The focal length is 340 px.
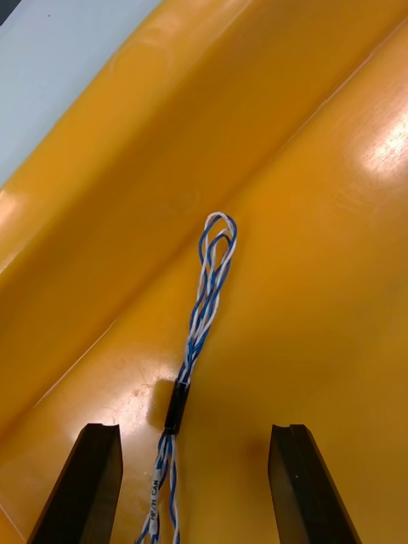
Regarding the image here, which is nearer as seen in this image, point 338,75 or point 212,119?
point 212,119

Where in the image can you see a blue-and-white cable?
(209,280)

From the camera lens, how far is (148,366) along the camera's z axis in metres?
0.127

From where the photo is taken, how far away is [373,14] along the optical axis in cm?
10.1

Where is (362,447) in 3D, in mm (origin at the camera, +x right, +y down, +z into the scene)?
(55, 58, 109)

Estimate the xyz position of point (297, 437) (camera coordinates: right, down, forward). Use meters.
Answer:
(0.029, 0.047, 0.095)

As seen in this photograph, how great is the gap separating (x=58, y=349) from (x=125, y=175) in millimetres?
70

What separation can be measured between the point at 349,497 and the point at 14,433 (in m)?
0.128

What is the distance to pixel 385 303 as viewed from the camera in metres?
0.111

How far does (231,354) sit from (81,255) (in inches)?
2.57

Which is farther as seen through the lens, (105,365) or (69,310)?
(105,365)

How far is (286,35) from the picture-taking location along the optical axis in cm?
7.8

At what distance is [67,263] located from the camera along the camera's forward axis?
8.2cm

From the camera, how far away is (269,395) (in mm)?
117

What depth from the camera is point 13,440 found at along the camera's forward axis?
136 mm

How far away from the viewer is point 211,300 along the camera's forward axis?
0.121m

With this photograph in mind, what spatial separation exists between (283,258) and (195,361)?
1.93 inches
